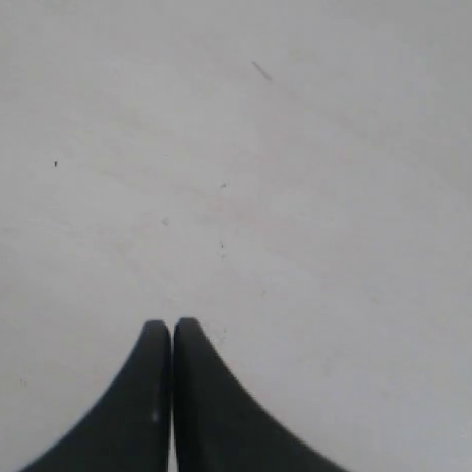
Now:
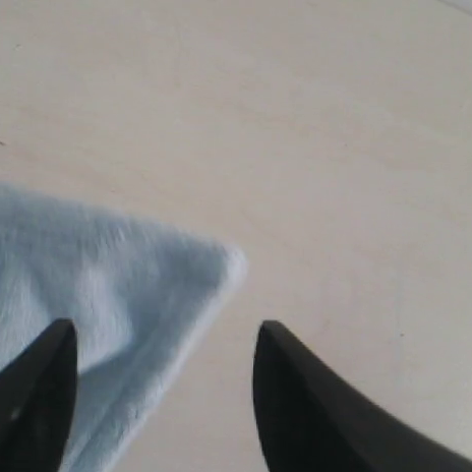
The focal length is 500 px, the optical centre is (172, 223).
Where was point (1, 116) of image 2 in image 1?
[274, 66]
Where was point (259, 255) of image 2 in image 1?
out of view
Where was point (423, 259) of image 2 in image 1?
out of view
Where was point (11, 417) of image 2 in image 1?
on the gripper
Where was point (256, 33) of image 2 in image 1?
out of view
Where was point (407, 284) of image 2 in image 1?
out of view
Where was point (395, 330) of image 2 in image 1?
out of view
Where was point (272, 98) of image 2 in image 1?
out of view
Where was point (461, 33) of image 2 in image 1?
out of view
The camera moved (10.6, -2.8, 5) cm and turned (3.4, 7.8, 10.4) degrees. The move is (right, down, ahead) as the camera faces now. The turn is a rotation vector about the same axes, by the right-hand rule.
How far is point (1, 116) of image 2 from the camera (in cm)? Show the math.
Same point in image 1: (274, 66)
Lens distortion: small
Without the rotation = (274, 66) rotated by (-3.4, -7.8, -10.4) degrees = (178, 91)
Disparity in x = 178 - 1 = 177 px
Pixels from centre = 178 - 172 = 6 px
Depth = (focal length · move right - pixels from centre · move ahead) / disparity = (500 · 10.6 - 6 · 5) / 177 = (5300 - 30) / 177 = 5270 / 177 = 29.8 cm
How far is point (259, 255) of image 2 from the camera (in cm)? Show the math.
Same point in image 1: out of view, so can't triangulate
Estimated depth ≈ 32.8 cm
